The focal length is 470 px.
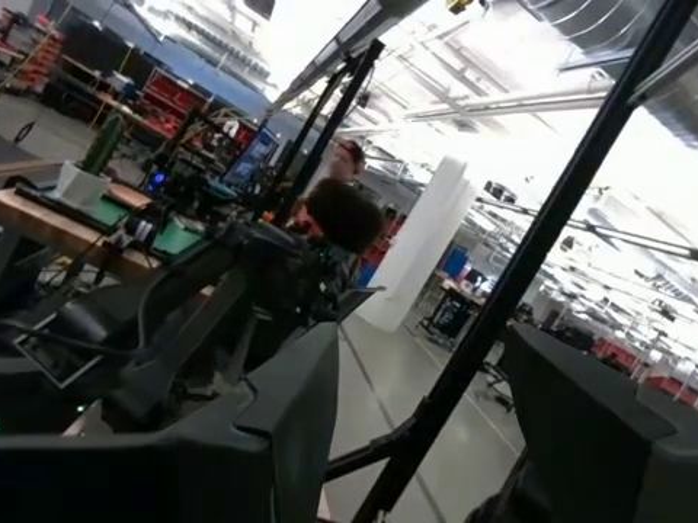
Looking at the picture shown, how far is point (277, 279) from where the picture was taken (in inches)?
22.80

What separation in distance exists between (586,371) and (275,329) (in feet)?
1.66

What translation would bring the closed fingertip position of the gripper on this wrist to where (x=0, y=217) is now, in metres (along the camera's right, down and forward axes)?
(-1.046, -0.151, 1.372)

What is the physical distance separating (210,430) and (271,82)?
5441 mm

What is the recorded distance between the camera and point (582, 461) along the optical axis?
0.07 m

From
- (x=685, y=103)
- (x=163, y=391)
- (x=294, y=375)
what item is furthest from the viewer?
(x=685, y=103)

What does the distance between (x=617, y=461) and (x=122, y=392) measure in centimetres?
49.7

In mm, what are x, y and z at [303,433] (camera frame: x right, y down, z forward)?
(-7, 28, 76)

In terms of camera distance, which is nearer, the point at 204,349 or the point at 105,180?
the point at 204,349

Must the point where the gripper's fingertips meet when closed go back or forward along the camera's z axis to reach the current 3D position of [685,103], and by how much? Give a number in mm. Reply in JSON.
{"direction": "forward", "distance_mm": 2436}

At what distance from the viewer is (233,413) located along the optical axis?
0.07m

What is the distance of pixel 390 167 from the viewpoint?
5.48 meters

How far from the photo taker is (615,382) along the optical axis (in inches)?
2.84

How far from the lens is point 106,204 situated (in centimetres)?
186.1

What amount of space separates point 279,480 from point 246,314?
0.50 m

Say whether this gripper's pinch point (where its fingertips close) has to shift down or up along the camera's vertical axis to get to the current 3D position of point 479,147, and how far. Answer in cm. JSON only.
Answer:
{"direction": "up", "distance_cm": 130.5}

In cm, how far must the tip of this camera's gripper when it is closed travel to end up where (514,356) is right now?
1.9

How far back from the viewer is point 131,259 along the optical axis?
157.6cm

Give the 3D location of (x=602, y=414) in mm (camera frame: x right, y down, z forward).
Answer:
(37, 22, 64)

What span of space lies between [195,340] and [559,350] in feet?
1.59

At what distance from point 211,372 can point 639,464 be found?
1.633 feet

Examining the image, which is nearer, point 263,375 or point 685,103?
point 263,375

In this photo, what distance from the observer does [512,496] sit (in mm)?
773

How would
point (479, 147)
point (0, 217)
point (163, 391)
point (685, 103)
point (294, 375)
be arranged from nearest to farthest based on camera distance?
point (294, 375), point (163, 391), point (0, 217), point (685, 103), point (479, 147)

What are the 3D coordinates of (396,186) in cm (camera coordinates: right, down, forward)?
(55.9, -87.6, 550.3)

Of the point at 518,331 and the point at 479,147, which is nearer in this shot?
the point at 518,331

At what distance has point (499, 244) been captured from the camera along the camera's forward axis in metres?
5.43
